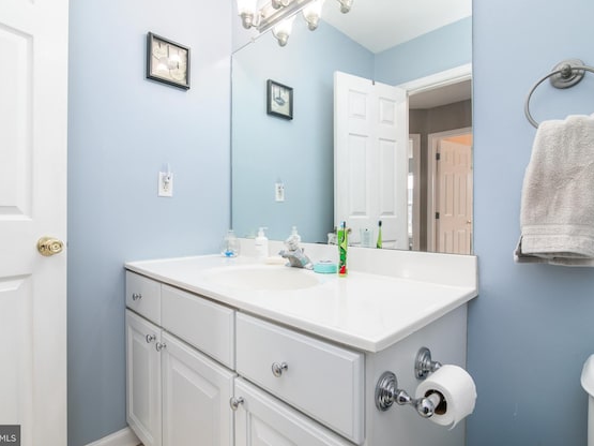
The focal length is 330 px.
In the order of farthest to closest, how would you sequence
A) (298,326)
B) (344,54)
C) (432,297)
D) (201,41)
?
(201,41) → (344,54) → (432,297) → (298,326)

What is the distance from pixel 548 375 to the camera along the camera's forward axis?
91cm

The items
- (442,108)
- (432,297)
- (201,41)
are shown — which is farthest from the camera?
(201,41)

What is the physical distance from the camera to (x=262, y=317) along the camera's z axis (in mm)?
821

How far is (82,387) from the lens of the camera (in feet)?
4.40

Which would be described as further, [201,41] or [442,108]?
[201,41]

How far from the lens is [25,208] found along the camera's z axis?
1060mm

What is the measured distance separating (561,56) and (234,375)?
1214 millimetres

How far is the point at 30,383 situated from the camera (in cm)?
110

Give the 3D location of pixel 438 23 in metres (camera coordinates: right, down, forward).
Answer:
(0.47, -0.67, 1.10)

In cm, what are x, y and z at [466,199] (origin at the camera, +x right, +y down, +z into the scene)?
(53, -7, 105)

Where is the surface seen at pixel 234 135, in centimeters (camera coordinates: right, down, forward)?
(-35, -49, 181)

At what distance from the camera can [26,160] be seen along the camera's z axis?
41.9 inches

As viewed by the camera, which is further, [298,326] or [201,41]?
[201,41]

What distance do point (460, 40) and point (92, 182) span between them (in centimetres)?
146

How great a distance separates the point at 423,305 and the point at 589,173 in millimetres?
473

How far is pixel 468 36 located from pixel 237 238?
1.33 meters

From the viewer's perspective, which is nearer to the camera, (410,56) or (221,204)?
(410,56)

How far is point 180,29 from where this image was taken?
1.58m

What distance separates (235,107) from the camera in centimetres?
181

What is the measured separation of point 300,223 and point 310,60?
0.76m

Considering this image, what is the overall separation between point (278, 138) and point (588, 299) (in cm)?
135

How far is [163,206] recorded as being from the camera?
1545 millimetres
